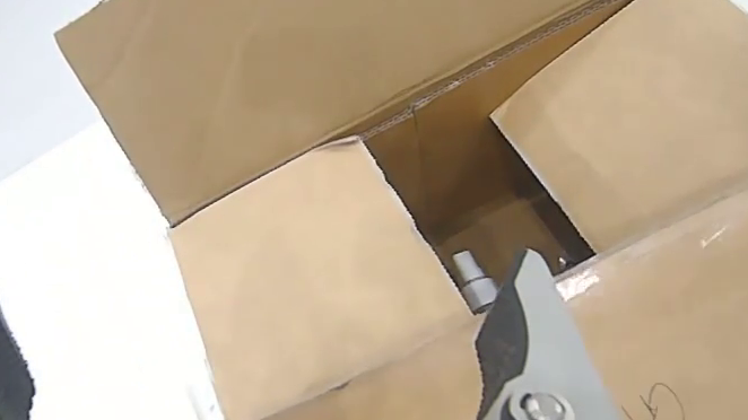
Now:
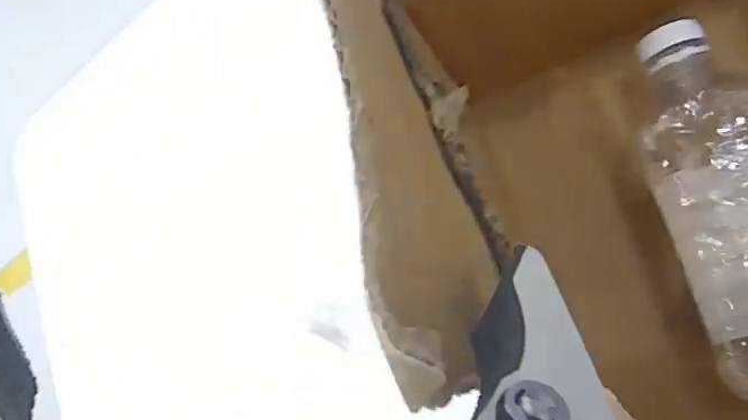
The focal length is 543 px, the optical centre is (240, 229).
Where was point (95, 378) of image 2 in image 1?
out of view
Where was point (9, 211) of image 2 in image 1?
out of view
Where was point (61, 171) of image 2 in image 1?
out of view
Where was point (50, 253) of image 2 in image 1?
out of view
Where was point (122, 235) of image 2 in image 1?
out of view
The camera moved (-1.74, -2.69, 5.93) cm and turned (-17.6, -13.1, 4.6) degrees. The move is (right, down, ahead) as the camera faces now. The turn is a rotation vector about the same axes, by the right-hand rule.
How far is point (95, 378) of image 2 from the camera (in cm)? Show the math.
Match in image 1: out of view, so can't triangulate
Depth by eye ≈ 52.9 cm
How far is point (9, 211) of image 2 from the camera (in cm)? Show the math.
Match in image 1: out of view, so can't triangulate
Depth by eye ≈ 169.8 cm
